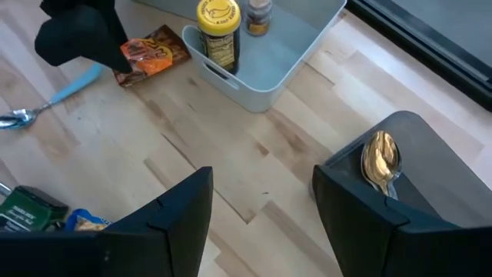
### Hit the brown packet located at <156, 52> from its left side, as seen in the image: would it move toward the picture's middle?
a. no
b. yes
b

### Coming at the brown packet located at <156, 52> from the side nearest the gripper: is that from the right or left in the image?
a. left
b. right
b

